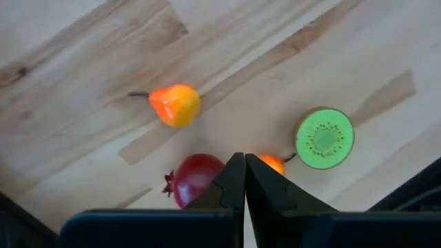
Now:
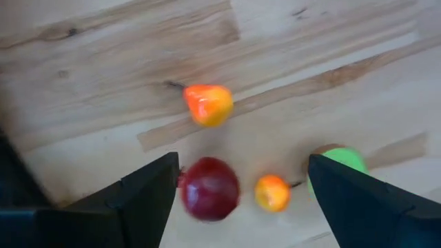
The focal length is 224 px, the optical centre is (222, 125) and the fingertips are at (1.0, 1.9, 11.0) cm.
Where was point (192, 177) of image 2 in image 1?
[180, 178]
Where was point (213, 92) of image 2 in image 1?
[173, 92]
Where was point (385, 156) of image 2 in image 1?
[373, 105]
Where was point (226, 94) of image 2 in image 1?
[187, 90]
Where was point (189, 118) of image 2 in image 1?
[162, 123]
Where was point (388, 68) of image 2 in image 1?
[348, 18]
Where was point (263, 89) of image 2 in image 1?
[227, 75]
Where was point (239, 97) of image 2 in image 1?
[204, 89]
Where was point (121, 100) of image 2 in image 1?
[92, 123]
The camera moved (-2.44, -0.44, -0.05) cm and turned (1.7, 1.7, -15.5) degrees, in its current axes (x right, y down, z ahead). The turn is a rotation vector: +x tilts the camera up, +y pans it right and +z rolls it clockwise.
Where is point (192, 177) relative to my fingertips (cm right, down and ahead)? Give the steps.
Same point in image 1: (180, 178)
Lens distortion: small
With the camera's turn undone = (180, 178) rotated by (-1.7, -1.7, 15.5) degrees = (159, 171)
Disparity in x = 159 - 192 = -33 px
Pixels from centre = 159 - 222 = -63 px
Depth = (focal length · move right - pixels from centre · move ahead) / disparity = (224 · (-2.44) - (-63) · (-0.05)) / (-33) = (-546.56 - 3.15) / (-33) = -549.71 / (-33) = 16.7 cm
Right of the camera = (x - centre x) · depth / focal length = (192 - 222) · 16.7 / 224 = -2.2 cm
Down from the camera = (y - centre y) · depth / focal length = (177 - 125) · 16.7 / 224 = 3.9 cm
From the fingertips = (right, down, depth) - fingertips = (-2.2, 3.9, 16.7) - (1.0, 1.9, 11.0) = (-3.2, 2.0, 5.7) cm
Between the fingers? no
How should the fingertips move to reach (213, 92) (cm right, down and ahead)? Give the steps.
Same point in image 1: (173, 92)
Lens distortion: small
With the camera's turn undone = (173, 92) rotated by (-1.7, -1.7, 15.5) degrees = (176, 86)
Disparity in x = 176 - 213 = -37 px
Pixels from centre = 176 - 222 = -46 px
Depth = (focal length · move right - pixels from centre · move ahead) / disparity = (224 · (-2.44) - (-46) · (-0.05)) / (-37) = (-546.56 - 2.3) / (-37) = -548.86 / (-37) = 14.8 cm
Right of the camera = (x - centre x) · depth / focal length = (213 - 222) · 14.8 / 224 = -0.6 cm
Down from the camera = (y - centre y) · depth / focal length = (92 - 125) · 14.8 / 224 = -2.2 cm
From the fingertips = (right, down, depth) - fingertips = (-0.6, -2.2, 14.8) - (1.0, 1.9, 11.0) = (-1.6, -4.1, 3.8) cm
Between the fingers? no
